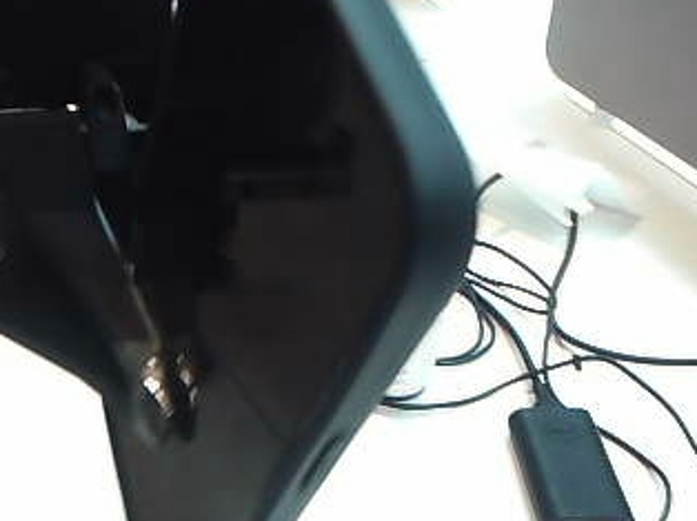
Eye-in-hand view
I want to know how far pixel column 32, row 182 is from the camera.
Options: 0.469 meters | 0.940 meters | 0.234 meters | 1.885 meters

0.234 meters

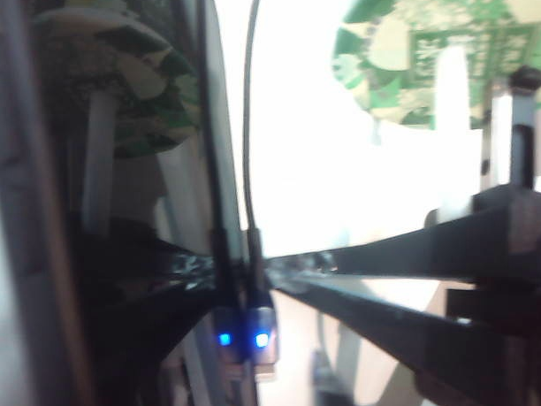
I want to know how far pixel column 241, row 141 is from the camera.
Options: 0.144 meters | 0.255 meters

0.144 meters

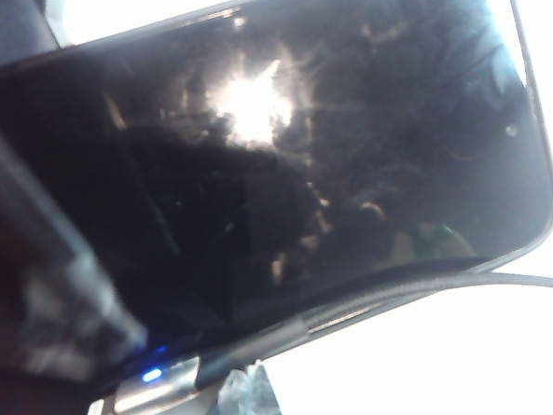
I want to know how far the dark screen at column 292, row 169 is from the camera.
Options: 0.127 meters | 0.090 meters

0.127 meters

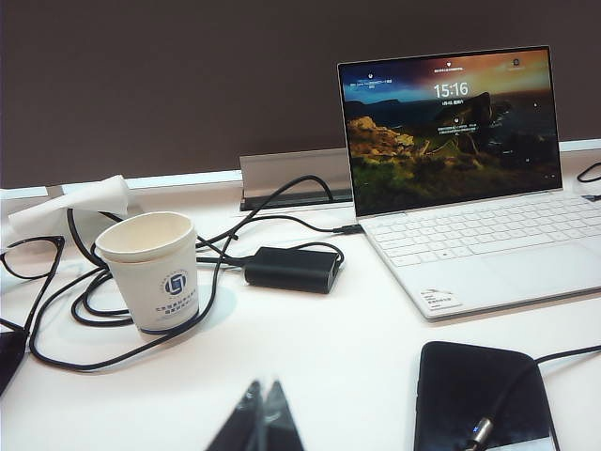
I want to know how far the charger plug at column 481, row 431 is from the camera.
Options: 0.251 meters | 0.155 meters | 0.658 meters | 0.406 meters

0.251 meters

